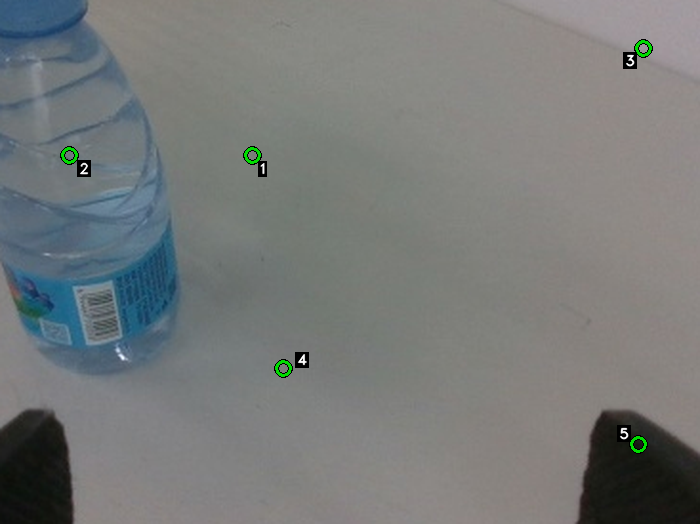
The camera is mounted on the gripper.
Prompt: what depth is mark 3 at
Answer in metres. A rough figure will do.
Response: About 0.55 meters.

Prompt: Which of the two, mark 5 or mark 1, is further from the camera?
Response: Mark 1.

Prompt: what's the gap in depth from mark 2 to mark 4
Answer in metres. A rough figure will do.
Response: About 0.09 meters.

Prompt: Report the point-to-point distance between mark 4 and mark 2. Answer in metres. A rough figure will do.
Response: About 0.13 meters.

